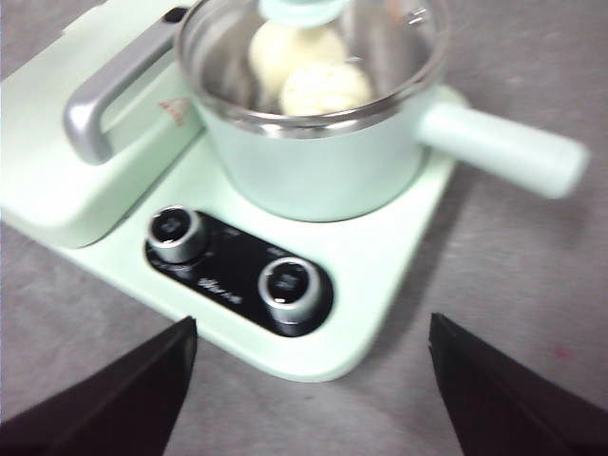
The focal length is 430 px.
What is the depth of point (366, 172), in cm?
24.9
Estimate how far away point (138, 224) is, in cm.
29.6
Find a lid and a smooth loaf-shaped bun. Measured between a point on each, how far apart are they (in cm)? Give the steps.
Lid: at (286, 68), depth ≈ 28.4 cm
Smooth loaf-shaped bun: at (321, 87), depth ≈ 26.2 cm
Gap in the image plane ≈ 3.0 cm
Depth gap = 28.4 − 26.2 = 2.2 cm
Total distance = √(gap in the image plane² + depth gap²) = √(3.0² + 2.2²) = 3.7 cm
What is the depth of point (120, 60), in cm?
28.4
